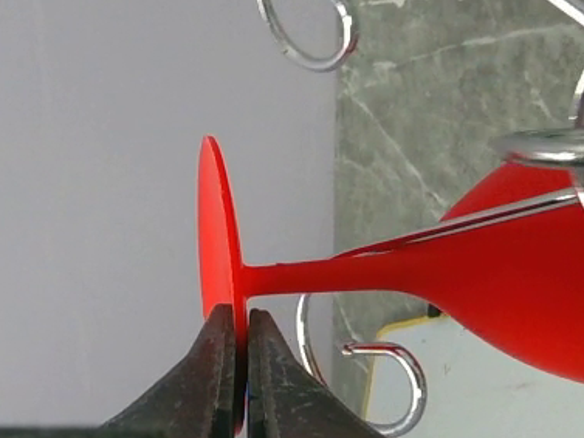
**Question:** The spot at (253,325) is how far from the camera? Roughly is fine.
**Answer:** 13 centimetres.

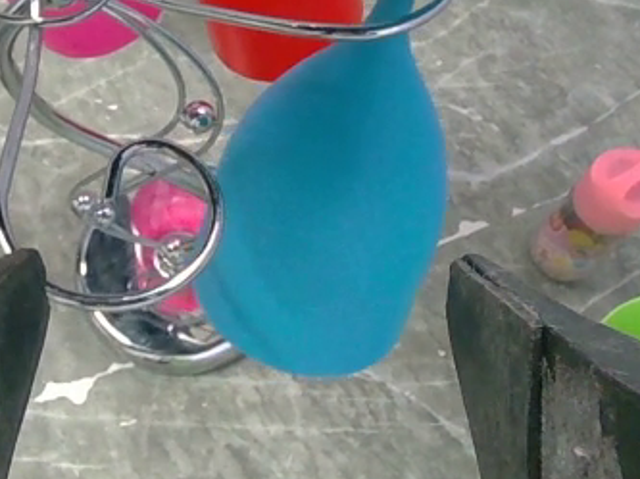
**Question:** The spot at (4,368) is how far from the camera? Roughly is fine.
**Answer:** 12 centimetres.

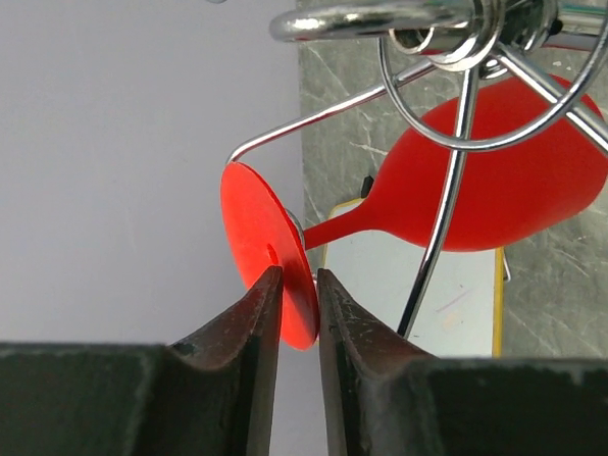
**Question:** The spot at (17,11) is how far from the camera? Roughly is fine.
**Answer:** 41 centimetres.

